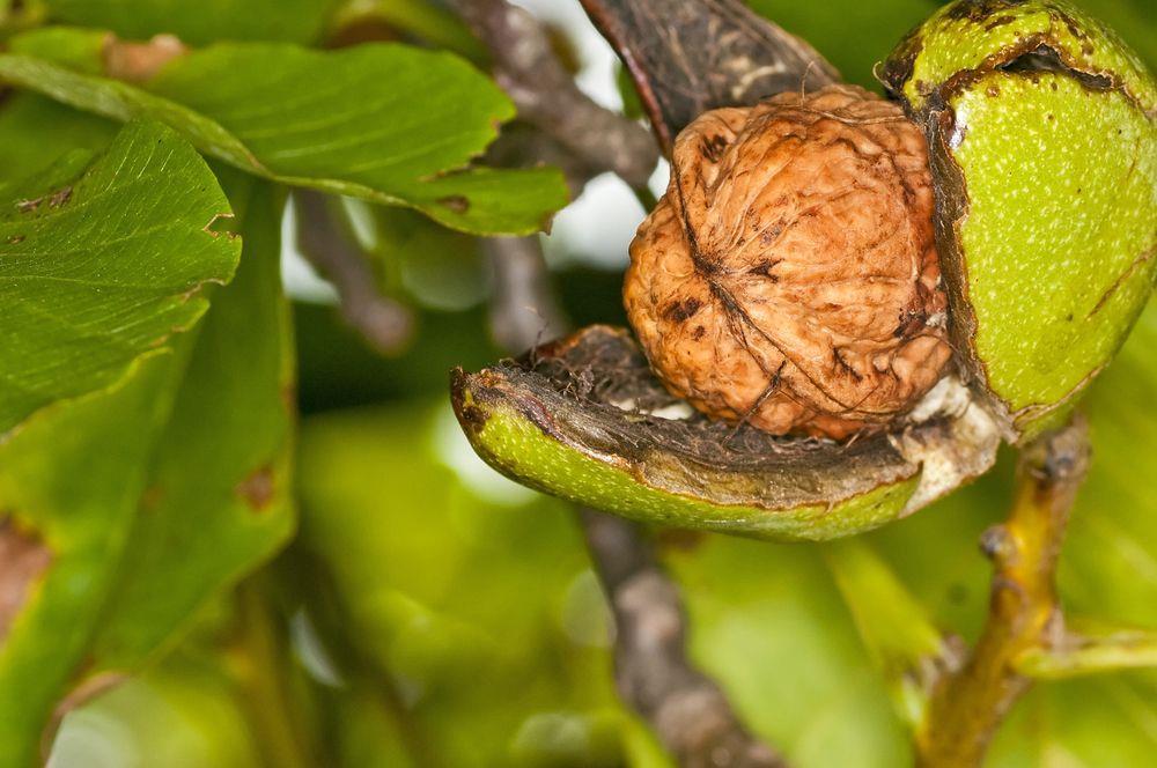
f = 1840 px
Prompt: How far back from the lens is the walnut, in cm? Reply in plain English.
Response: The walnut sits 18.3 cm from the camera.

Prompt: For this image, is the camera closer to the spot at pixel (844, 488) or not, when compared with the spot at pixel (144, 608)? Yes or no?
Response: Yes

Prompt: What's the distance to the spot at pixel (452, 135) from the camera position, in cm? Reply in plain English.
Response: The camera's distance to the spot at pixel (452, 135) comes out to 20.3 cm.

